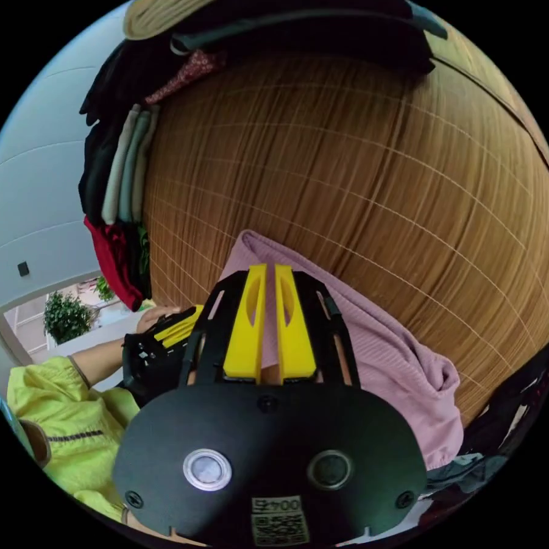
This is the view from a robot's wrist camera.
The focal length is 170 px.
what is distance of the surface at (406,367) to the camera Around 15.7 centimetres.
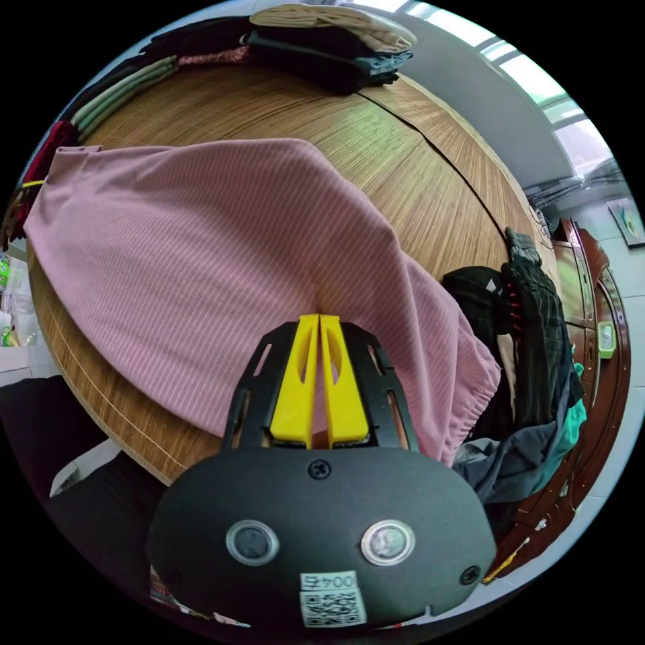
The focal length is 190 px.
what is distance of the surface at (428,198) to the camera Around 28.3 centimetres.
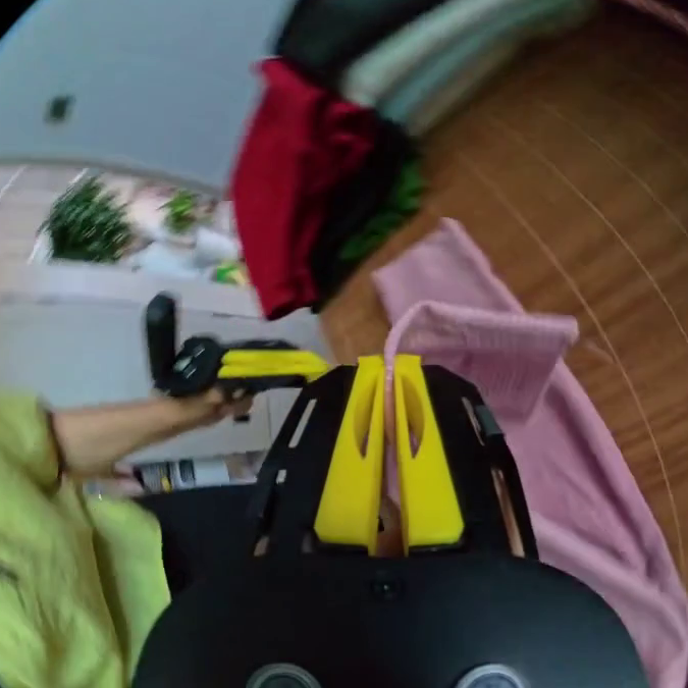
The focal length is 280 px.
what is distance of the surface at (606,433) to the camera Around 17.1 centimetres.
